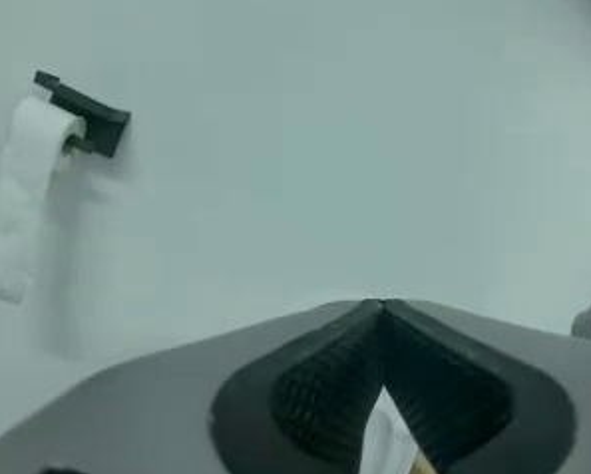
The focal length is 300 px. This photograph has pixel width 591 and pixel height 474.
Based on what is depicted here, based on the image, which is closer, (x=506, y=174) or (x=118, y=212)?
(x=118, y=212)

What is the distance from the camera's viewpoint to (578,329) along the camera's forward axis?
0.231m

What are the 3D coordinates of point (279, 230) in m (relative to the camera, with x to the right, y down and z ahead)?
(-0.035, -0.015, 0.681)

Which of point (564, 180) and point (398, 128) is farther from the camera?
point (564, 180)

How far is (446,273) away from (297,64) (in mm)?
702

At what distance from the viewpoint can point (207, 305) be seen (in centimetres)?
70.1

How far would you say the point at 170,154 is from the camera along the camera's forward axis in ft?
1.947

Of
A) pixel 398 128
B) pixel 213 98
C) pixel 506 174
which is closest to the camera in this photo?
pixel 213 98

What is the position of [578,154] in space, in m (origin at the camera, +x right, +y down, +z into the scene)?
(1.145, -0.277, 0.854)

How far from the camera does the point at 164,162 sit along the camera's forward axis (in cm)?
59.7

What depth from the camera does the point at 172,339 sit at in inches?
27.87

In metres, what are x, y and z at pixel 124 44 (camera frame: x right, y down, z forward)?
(-0.364, -0.349, 0.509)

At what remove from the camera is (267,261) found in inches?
27.48

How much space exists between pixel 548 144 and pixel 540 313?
730 millimetres

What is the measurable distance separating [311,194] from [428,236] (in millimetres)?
353

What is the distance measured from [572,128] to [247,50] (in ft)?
4.016

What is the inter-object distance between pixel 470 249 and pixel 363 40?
26.82 inches

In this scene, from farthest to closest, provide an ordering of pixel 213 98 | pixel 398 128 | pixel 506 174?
pixel 506 174
pixel 398 128
pixel 213 98

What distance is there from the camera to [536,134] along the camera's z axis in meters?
0.770

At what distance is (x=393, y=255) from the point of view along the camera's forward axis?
76.3cm

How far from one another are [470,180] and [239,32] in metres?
0.718

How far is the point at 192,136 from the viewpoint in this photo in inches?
23.27

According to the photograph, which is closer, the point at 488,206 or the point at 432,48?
the point at 432,48
